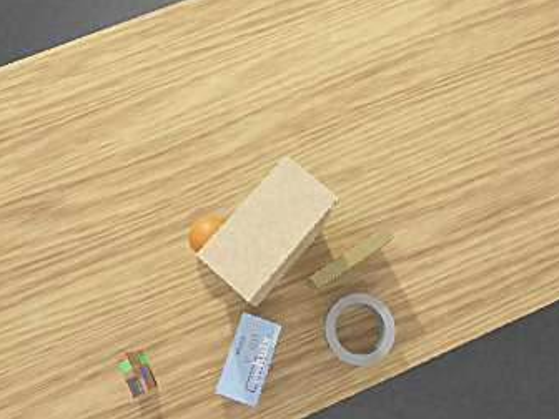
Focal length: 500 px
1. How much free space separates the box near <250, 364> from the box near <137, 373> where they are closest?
9 cm
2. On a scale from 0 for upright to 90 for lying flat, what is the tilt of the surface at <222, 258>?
90°
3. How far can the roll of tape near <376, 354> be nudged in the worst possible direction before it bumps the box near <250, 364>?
7 cm
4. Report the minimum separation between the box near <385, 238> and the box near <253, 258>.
3 cm
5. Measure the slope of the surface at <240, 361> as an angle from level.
0°
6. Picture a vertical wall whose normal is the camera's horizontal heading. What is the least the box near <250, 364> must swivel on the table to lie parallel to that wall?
71°
